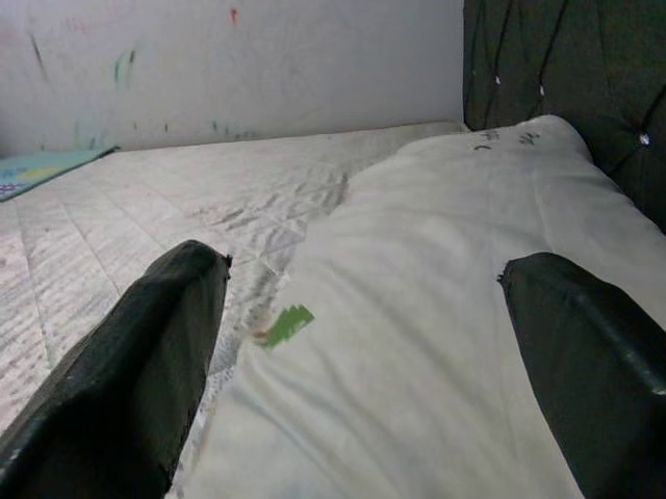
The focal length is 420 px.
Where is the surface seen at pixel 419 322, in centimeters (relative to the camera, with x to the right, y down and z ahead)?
(4.5, 3.9, 22.0)

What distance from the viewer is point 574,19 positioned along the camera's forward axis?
0.519 m

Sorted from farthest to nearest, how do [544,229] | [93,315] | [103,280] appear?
1. [103,280]
2. [93,315]
3. [544,229]

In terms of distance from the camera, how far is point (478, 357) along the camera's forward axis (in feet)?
0.649

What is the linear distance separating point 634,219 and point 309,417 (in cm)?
24.9

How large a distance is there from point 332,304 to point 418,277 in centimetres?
5.4

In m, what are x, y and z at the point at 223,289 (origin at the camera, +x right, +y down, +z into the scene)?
(-0.026, 0.010, 0.101)

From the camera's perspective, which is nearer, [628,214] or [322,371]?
[322,371]

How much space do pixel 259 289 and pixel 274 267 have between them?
0.191 feet

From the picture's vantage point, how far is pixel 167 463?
0.072 metres

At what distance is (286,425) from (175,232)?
2.092 ft

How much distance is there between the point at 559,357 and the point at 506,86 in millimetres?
859

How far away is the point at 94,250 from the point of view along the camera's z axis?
29.58 inches

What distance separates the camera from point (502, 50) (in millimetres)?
836

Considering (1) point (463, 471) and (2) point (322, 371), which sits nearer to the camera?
(1) point (463, 471)

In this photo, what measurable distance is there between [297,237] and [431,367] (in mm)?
525

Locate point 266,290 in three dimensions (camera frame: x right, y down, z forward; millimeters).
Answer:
(-87, 59, 567)

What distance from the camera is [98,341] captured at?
62 mm

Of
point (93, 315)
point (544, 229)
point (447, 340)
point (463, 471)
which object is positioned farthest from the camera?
point (93, 315)

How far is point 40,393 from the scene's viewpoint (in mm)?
57

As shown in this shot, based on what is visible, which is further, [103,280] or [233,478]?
[103,280]

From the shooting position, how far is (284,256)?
0.649 metres

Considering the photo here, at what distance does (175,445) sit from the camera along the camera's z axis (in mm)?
75
